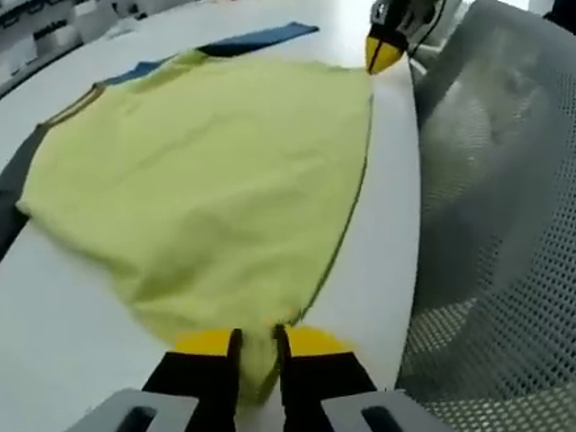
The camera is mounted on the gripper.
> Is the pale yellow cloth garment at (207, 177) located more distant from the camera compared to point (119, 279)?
Yes.
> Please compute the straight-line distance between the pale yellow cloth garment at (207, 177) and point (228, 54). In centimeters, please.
29.3 cm.
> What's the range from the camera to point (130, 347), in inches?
4.4 in.
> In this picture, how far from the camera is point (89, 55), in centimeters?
56.8 cm.
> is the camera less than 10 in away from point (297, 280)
Yes.
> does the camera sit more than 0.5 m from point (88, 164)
No.
